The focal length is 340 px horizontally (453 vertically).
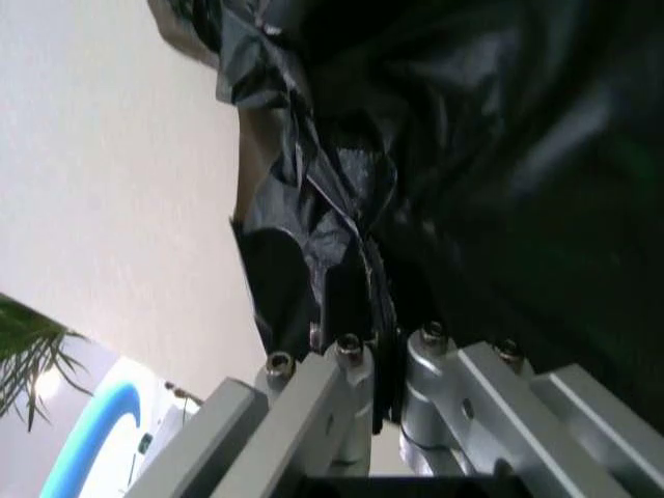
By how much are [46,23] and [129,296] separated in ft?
0.97

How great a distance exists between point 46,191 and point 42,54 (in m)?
0.17

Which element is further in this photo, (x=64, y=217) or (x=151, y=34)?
(x=64, y=217)

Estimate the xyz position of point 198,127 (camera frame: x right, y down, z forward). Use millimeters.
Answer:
(-114, -80, 293)

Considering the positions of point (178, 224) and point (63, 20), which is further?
point (178, 224)

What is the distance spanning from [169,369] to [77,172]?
0.31m

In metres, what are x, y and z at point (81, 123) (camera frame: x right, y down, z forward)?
(-0.246, -0.093, 0.331)

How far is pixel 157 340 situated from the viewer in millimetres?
547

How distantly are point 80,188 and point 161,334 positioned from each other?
0.21 meters

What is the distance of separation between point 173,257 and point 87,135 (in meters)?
0.13

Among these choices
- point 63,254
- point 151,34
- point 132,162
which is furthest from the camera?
point 63,254

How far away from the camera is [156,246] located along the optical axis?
41.0 centimetres

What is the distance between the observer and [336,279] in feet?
0.39

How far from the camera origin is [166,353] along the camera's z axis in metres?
0.56

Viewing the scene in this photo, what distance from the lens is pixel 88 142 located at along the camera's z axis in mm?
344

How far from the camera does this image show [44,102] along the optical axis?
1.077 ft

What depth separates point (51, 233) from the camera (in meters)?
0.46

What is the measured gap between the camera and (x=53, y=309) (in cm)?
59.9

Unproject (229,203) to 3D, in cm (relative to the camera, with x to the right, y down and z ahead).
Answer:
(-9.8, -3.4, 33.1)

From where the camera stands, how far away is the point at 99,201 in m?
0.40

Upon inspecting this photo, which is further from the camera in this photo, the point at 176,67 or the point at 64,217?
the point at 64,217

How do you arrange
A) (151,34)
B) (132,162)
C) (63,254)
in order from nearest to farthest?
(151,34) → (132,162) → (63,254)

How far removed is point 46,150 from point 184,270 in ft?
0.57
